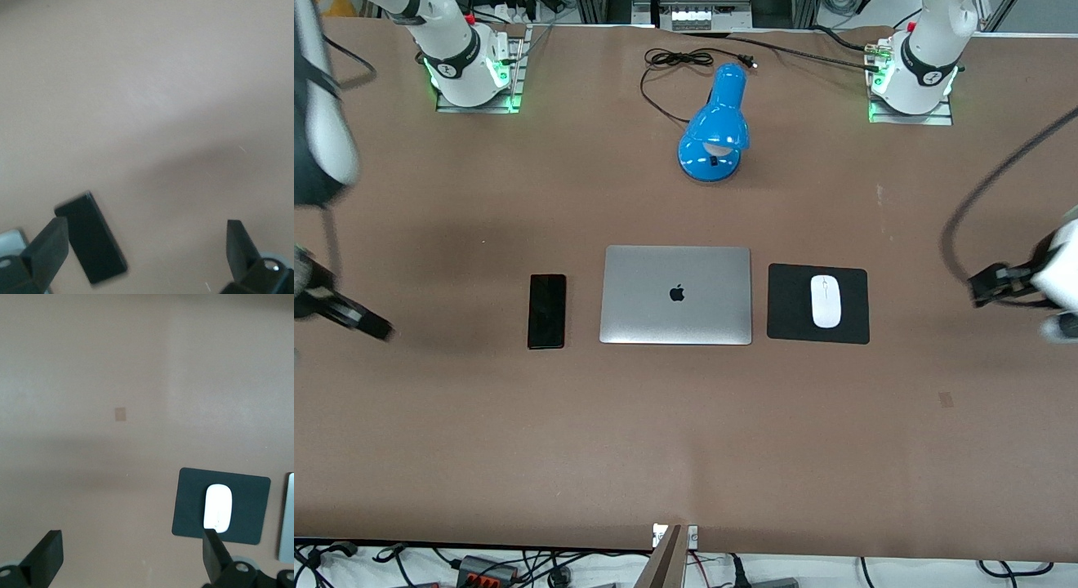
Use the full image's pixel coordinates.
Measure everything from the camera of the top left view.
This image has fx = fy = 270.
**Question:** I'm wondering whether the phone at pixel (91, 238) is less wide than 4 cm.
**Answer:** No.

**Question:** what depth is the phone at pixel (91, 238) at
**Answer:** 46.8 cm or so.

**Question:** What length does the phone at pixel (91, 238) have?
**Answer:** I'd guess 15.2 cm.

